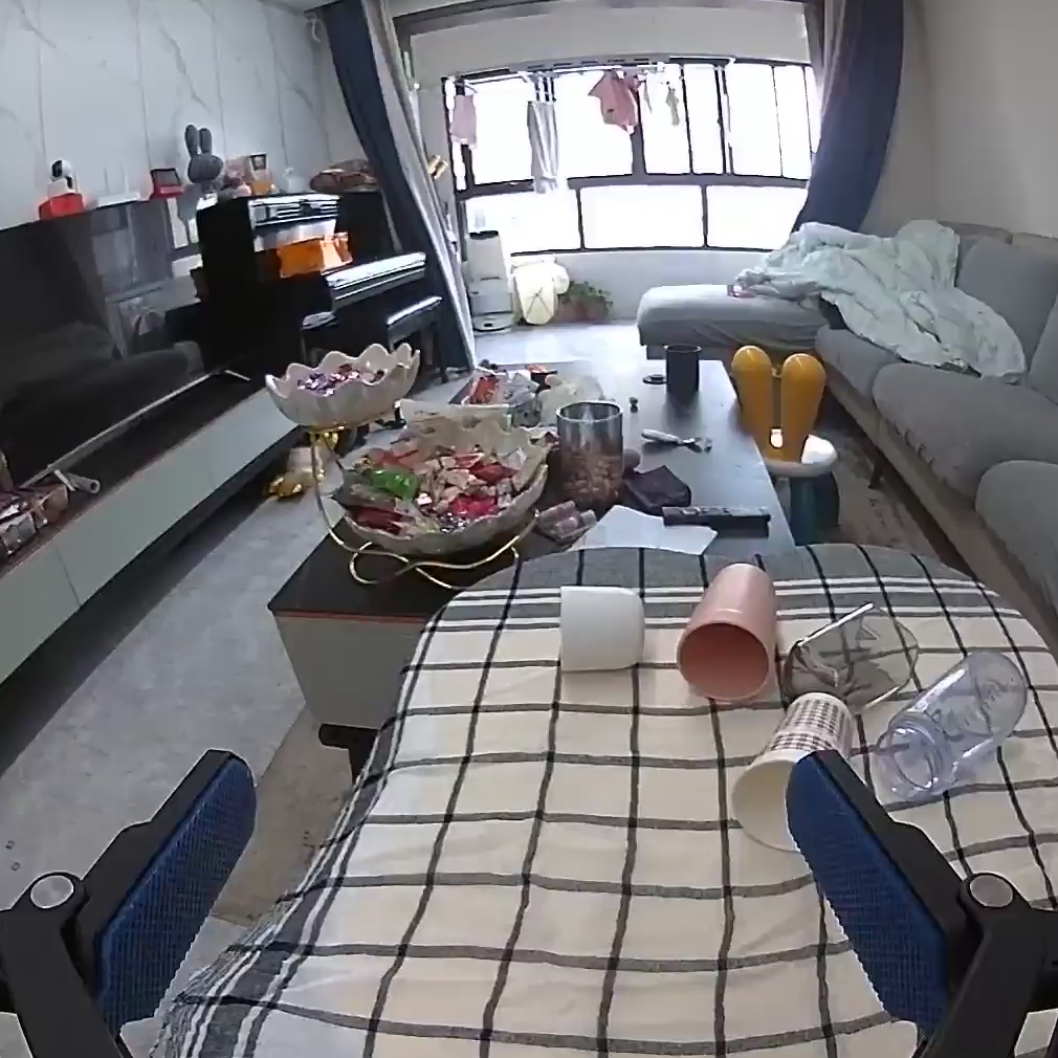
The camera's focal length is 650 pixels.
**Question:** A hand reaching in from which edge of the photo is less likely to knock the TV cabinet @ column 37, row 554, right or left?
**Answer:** Right

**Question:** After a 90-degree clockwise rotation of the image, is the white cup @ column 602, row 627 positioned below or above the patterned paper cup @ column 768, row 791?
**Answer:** Above

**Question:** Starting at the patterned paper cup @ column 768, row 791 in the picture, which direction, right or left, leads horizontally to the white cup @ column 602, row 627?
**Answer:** Left

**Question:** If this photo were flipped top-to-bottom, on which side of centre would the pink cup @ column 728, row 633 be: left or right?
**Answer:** Right

